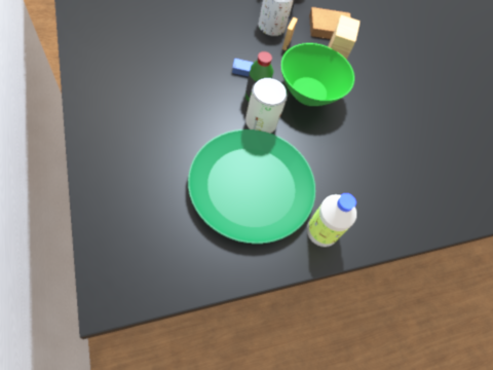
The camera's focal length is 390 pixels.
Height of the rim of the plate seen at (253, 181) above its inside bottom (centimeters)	1.8 centimetres
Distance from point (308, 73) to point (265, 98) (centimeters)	24.1 centimetres
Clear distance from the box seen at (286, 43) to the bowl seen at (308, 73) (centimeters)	5.9 centimetres
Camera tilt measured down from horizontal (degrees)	61 deg
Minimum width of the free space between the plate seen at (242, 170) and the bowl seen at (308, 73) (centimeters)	10.5 centimetres
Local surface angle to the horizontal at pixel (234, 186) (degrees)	0 deg
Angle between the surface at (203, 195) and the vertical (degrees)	67 deg
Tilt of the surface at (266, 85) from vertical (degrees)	90 deg
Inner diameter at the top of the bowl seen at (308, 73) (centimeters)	17.1 centimetres
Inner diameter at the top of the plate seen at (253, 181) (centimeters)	25.9 centimetres
